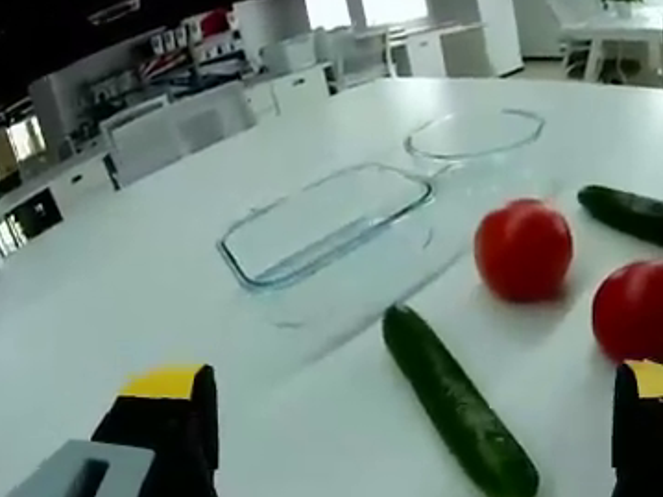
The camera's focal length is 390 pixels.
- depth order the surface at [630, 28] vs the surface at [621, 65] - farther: the surface at [621, 65]
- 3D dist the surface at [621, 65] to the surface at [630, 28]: 40.4 cm
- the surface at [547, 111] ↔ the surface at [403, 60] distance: 252.0 cm
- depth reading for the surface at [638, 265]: 17.5 cm
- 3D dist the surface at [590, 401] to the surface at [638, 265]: 8.6 cm
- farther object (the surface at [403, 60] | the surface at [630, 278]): the surface at [403, 60]
